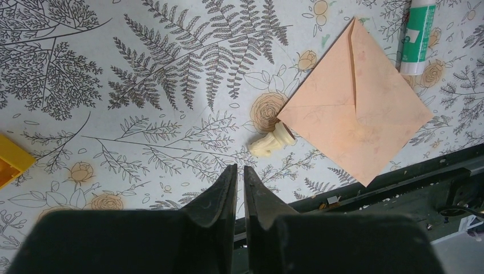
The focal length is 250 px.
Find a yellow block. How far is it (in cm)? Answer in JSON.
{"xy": [17, 160], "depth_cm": 17.5}
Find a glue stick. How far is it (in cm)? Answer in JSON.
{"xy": [422, 14], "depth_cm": 21.5}
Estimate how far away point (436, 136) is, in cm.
30.4
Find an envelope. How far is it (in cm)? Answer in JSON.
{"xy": [355, 111], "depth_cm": 25.2}
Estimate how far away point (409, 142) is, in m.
0.295
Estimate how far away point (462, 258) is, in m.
0.437
